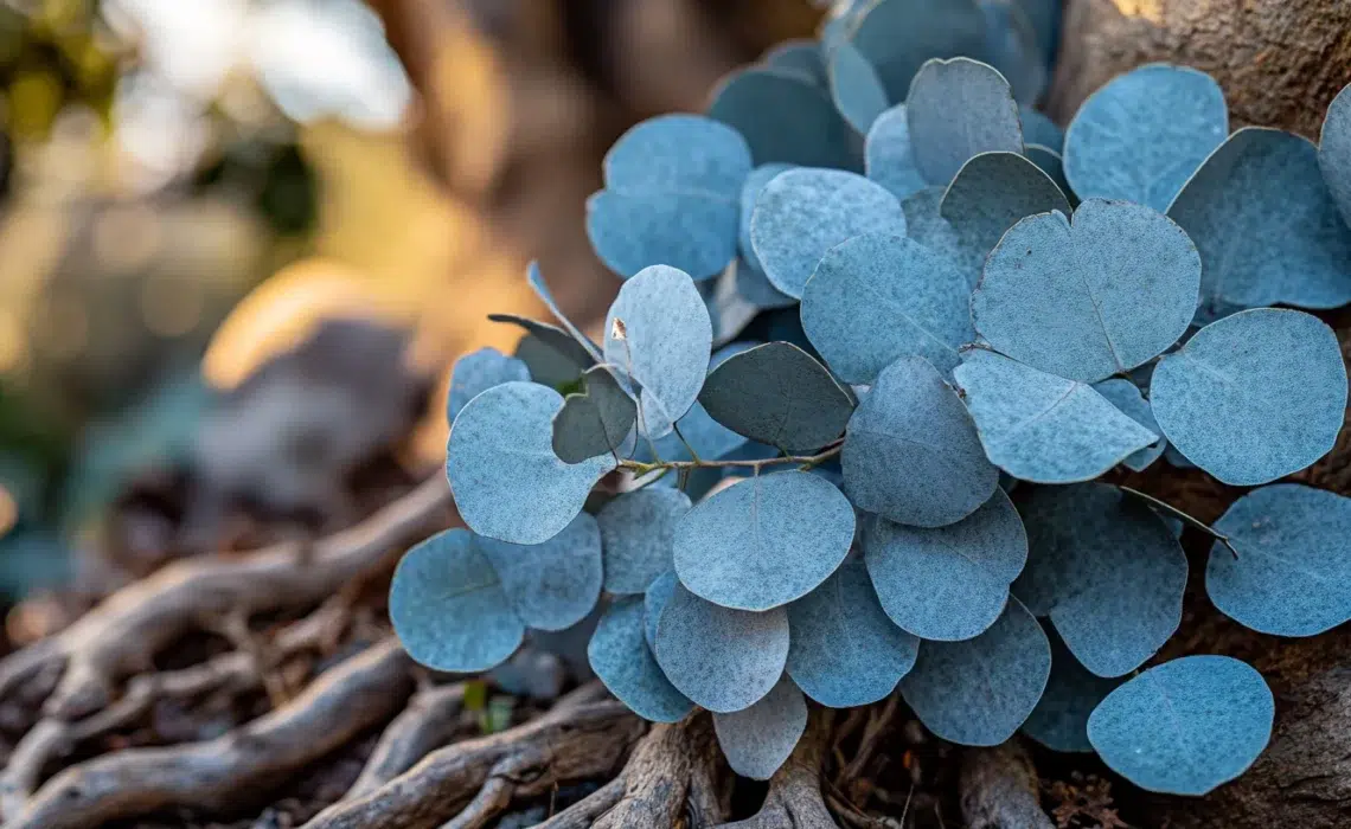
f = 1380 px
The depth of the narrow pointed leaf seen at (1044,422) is 30.7 cm.
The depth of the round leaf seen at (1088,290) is 32.7 cm.
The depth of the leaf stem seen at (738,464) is 34.8 cm.
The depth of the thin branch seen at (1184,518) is 34.3 cm.
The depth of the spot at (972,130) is 38.1 cm.
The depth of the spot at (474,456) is 33.6 cm.
